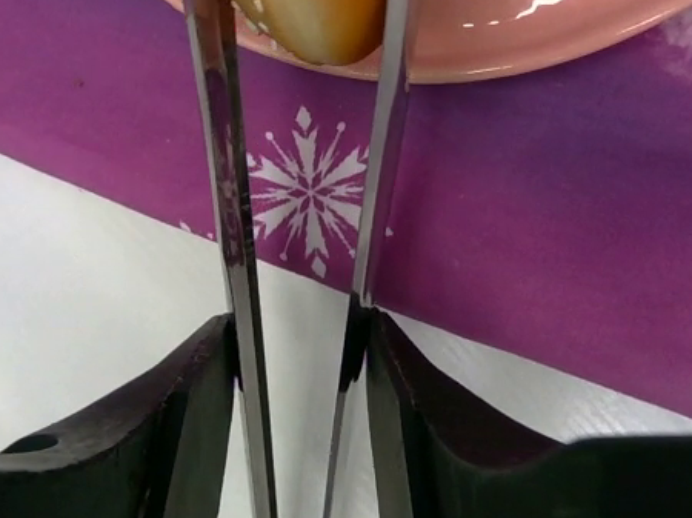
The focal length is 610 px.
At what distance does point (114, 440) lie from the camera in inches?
2.89

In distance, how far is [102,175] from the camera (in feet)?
0.570

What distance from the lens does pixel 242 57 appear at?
153mm

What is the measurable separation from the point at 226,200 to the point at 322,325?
68 mm

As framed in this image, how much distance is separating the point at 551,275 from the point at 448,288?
0.079ft

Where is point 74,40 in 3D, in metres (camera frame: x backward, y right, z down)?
(-0.166, -0.076, -0.061)

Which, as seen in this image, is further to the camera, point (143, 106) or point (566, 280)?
point (143, 106)

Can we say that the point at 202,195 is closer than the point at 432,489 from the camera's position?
No

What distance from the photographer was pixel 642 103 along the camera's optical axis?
13.3 centimetres

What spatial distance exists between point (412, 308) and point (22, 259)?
140 millimetres

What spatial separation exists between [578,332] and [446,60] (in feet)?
0.228

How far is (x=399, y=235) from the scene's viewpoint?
15.2cm

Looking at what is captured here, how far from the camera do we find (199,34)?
0.101 metres

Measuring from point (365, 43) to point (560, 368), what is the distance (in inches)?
3.65

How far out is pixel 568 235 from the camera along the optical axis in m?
0.140

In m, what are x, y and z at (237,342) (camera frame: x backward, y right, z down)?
(-0.144, -0.026, 0.020)

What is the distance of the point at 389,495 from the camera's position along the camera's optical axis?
0.329 ft

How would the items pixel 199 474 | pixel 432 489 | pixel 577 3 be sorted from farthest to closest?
pixel 577 3 → pixel 199 474 → pixel 432 489

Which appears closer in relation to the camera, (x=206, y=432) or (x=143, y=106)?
(x=206, y=432)

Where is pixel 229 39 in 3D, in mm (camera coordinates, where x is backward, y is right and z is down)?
(-103, -20, -38)

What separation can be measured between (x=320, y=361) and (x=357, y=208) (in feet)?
0.187

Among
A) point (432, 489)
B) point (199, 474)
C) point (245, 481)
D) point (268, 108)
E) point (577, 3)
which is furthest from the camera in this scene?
point (245, 481)

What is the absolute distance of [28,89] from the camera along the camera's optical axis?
0.571 ft
